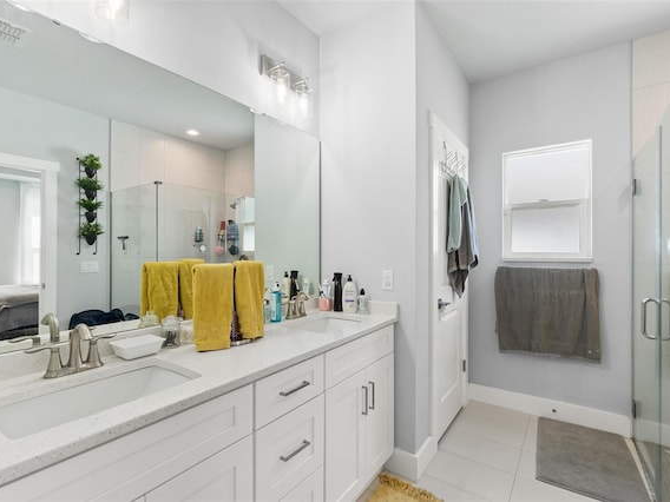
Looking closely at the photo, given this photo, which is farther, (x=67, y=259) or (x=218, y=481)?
(x=67, y=259)

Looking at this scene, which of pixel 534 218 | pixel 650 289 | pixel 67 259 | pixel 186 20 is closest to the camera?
pixel 67 259

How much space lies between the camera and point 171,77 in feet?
5.22

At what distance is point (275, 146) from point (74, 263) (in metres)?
1.25

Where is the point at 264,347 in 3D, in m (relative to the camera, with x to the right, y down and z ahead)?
(-0.30, 0.41, 1.49)

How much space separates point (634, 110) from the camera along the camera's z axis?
2458 millimetres

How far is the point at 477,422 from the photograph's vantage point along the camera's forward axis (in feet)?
8.77

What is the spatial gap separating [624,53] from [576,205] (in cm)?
111

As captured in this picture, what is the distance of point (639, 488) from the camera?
1.92 metres

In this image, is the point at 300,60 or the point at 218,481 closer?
the point at 218,481

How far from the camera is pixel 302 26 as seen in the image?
230 centimetres

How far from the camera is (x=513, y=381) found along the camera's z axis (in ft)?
9.51

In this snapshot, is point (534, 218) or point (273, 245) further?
point (534, 218)

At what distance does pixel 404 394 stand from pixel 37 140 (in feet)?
6.86

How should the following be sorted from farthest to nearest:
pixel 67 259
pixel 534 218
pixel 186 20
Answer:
pixel 534 218 → pixel 186 20 → pixel 67 259

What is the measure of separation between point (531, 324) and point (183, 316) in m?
2.61

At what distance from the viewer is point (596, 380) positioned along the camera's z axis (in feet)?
8.50

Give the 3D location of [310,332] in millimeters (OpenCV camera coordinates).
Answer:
(-123, 413, 1740)

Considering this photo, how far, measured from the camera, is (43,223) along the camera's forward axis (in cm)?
120

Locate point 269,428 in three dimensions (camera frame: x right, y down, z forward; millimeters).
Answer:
(-231, 623, 1211)

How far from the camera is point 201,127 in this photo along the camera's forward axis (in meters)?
1.73

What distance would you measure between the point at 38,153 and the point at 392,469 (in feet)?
7.59

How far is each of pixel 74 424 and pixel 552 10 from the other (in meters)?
3.08
